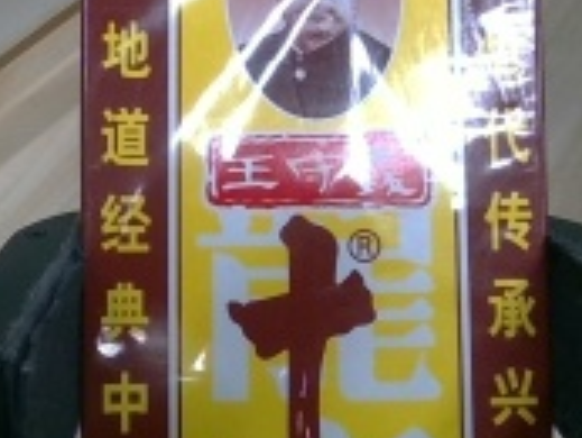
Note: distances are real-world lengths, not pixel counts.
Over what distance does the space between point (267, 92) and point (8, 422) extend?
0.153 ft

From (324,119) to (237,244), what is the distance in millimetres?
18

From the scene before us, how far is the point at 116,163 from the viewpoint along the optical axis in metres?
0.083

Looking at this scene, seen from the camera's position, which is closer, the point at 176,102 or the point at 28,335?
the point at 28,335

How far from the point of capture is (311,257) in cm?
8.3

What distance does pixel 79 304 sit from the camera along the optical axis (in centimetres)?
7.8

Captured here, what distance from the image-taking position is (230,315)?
81 mm

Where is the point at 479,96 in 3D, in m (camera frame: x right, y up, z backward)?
(0.022, 0.015, -0.089)

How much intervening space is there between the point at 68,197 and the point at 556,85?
14.9 centimetres

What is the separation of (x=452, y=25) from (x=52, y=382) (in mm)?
62

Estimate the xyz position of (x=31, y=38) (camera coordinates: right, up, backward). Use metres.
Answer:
(-0.083, 0.058, -0.229)

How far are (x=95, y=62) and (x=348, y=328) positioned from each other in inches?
1.68

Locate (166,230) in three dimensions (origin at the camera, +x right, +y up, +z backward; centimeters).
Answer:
(-1.4, -0.1, -8.2)

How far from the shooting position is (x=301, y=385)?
0.080 m

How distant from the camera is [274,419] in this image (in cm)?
7.9

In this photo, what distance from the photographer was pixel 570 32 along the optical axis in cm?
24.1

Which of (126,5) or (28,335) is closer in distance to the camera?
(28,335)

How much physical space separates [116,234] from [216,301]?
0.045 ft

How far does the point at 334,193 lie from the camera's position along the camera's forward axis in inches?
3.32

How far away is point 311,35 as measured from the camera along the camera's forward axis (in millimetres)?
89
